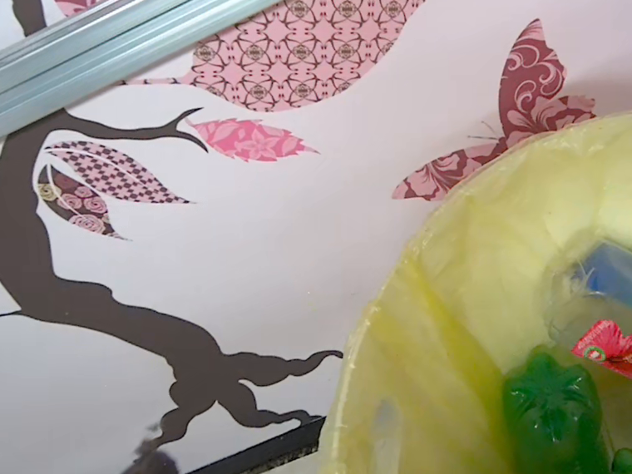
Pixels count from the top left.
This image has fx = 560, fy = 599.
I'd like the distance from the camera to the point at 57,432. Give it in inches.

The depth is 25 inches.

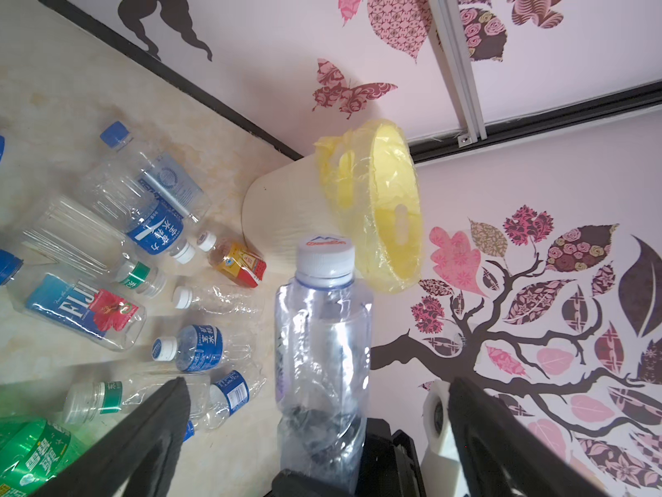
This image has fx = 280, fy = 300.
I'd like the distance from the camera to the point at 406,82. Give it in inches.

The depth is 22 inches.

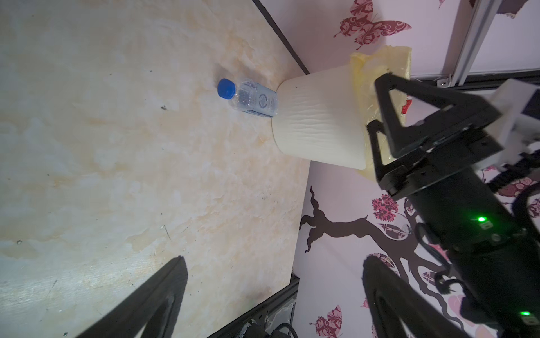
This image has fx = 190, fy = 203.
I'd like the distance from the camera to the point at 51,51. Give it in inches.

The depth is 8 inches.

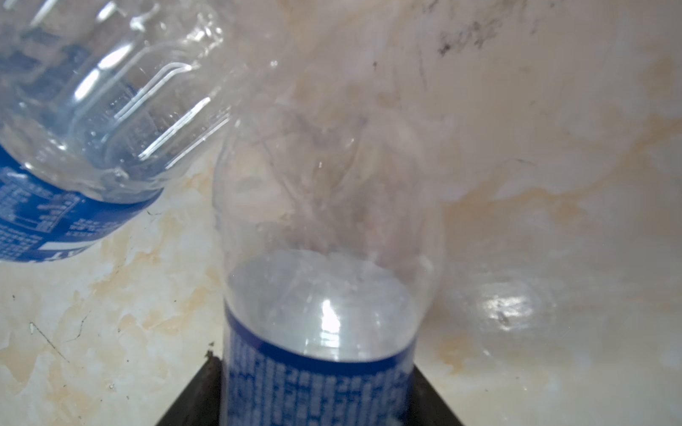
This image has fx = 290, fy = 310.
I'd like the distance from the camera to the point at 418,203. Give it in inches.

The depth is 4 inches.

